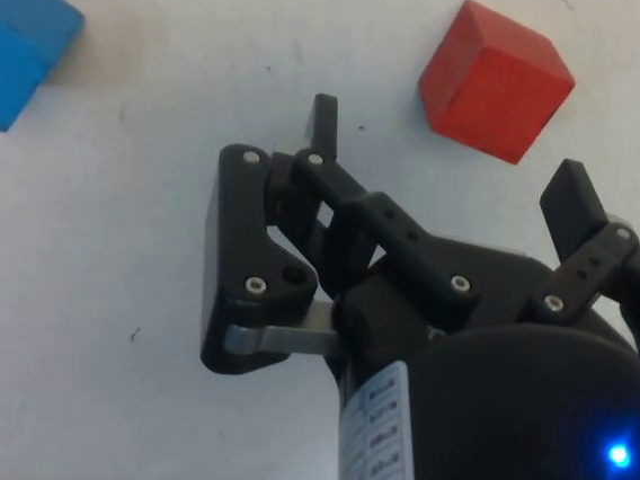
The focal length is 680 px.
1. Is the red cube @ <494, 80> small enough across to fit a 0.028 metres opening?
No
